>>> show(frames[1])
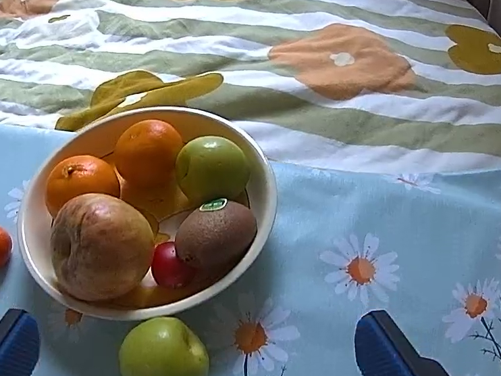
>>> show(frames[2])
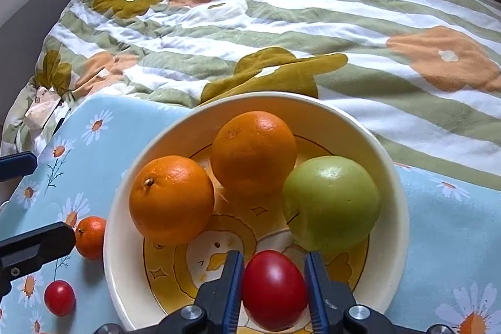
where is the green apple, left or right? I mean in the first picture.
left
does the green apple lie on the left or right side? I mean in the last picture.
right
